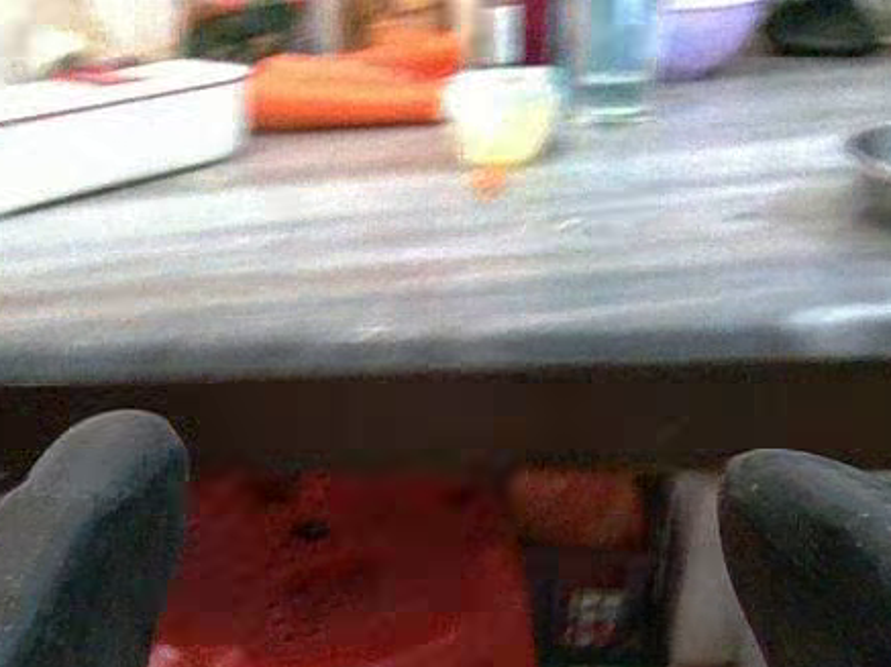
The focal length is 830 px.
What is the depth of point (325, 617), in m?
0.570
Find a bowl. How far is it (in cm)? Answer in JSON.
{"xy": [502, 109], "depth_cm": 49.7}
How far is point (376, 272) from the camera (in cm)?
37.9
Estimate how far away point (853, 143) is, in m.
0.417
